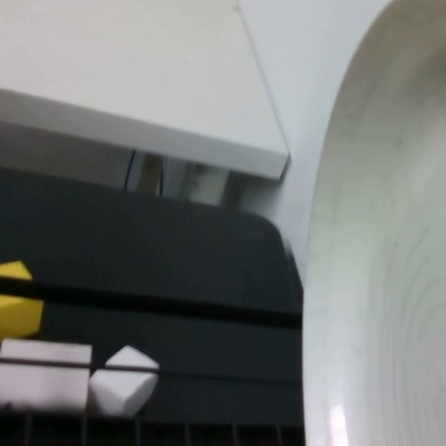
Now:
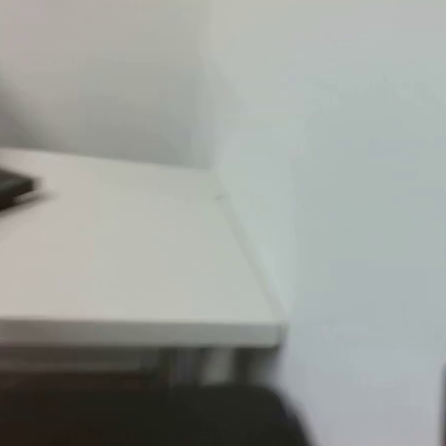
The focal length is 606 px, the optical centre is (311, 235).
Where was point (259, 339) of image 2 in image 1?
[259, 168]
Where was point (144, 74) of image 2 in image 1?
out of view
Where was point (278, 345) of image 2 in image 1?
[279, 180]
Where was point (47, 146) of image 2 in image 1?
out of view
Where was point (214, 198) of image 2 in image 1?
[228, 10]
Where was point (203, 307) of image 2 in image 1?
[203, 119]
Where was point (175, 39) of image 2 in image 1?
out of view
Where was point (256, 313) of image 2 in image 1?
[260, 138]
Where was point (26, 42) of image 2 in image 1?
out of view
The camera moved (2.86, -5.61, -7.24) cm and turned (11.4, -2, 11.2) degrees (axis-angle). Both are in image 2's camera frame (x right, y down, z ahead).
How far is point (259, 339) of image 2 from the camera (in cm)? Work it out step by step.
In image 1: (259, 168)
Lens distortion: small
With the camera's turn undone = (259, 168) rotated by (-11.4, 2, -11.2) degrees = (280, 298)
Disparity in y = 298 - 339 = -41 px
Pixels from centre = 298 - 235 = 63 px
Depth = (focal length · move down - pixels from centre · move ahead) / disparity = (606 · (-5.61) - 63 · (-7.24)) / (-41) = (-3399.66 - (-456.12)) / (-41) = -2943.54 / (-41) = 71.8 cm
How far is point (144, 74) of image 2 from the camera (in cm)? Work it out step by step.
In image 1: out of view, so can't triangulate
Estimated depth ≈ 124.2 cm
